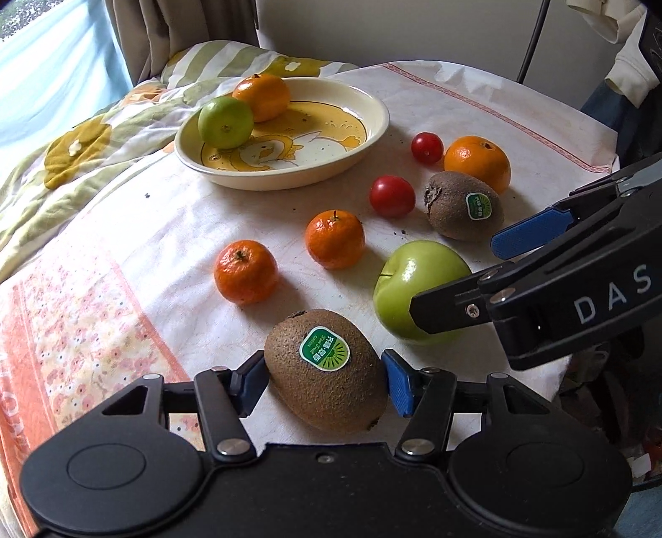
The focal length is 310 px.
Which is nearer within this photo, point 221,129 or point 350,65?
point 221,129

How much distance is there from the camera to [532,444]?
0.05 meters

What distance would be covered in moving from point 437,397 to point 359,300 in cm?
10.8

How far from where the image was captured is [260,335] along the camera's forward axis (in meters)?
0.17

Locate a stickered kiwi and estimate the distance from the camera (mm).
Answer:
(327, 373), 121 mm

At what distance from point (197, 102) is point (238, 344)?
0.79m

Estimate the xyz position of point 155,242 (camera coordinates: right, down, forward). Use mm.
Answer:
(-139, -23, 219)

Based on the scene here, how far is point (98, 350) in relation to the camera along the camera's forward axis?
164mm

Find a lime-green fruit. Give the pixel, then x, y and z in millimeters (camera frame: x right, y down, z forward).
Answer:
(225, 122), at (-93, -132, 245)

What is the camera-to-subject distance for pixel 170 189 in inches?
10.06

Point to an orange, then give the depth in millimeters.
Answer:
(262,96), 274 millimeters

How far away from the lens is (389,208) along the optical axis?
0.705ft

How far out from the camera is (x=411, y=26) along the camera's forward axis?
744mm

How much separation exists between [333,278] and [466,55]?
36.10 inches

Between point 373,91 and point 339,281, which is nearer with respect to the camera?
point 339,281

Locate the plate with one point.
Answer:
(375,122)

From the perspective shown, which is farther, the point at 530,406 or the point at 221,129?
the point at 221,129

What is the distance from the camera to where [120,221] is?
0.24 metres

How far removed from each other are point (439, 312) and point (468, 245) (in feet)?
0.39

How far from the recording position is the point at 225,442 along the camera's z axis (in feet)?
0.19

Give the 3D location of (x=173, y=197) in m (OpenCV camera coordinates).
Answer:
(-0.140, -0.065, 0.249)
